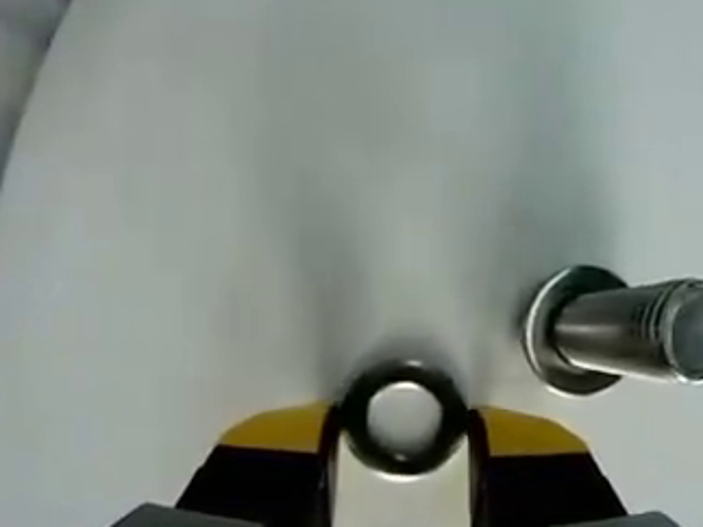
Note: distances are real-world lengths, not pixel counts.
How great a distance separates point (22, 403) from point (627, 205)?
0.224 m

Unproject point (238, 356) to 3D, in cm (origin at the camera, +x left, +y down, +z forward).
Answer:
(3.3, 2.8, 13.2)

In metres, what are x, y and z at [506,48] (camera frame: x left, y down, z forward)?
(-0.052, -0.071, 0.137)

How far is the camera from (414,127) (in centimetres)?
13.6

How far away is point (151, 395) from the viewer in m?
0.133

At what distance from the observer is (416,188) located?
0.133 meters

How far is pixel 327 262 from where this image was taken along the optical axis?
0.133m

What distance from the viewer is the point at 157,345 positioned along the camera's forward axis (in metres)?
0.135

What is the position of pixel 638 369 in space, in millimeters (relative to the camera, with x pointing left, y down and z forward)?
(-52, 21, 72)

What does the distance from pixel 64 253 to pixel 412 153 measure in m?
0.125

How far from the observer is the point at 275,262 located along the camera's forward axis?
13.4 centimetres

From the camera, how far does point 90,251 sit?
5.54 inches

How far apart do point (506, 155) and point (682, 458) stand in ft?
0.390

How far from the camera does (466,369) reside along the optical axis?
12.6cm

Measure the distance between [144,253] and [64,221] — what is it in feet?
0.129

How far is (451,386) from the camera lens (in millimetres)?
125

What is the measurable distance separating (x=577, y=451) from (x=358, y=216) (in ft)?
0.285

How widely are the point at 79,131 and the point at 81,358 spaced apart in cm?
8.2
